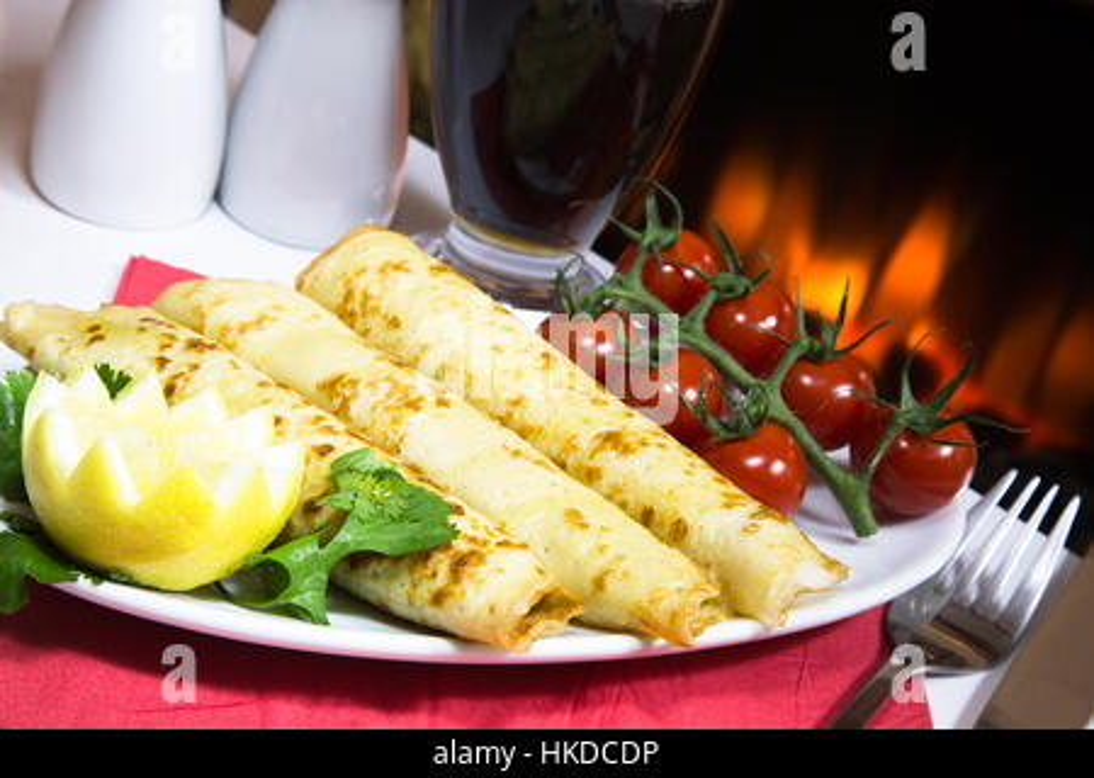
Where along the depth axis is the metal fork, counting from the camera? 449 mm.
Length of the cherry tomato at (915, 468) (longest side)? 32 mm.
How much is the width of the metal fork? 26 mm.
